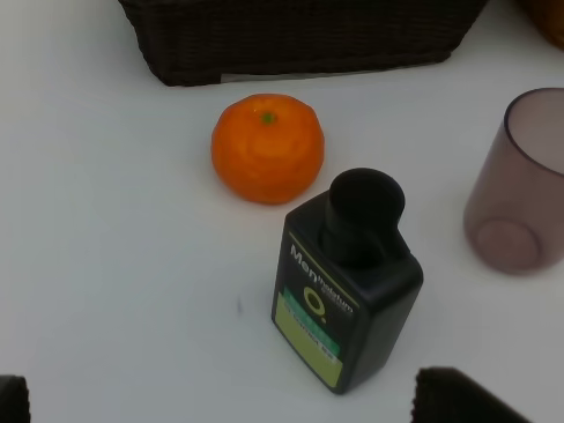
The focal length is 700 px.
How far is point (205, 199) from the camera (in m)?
0.47
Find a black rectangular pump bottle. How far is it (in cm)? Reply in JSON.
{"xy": [349, 276], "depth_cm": 31.5}
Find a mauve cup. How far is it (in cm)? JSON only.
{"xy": [513, 216], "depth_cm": 39.1}
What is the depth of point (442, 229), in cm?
45.6
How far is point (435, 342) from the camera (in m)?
0.41
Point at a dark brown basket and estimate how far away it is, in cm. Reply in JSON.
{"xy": [215, 10], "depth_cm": 47.2}
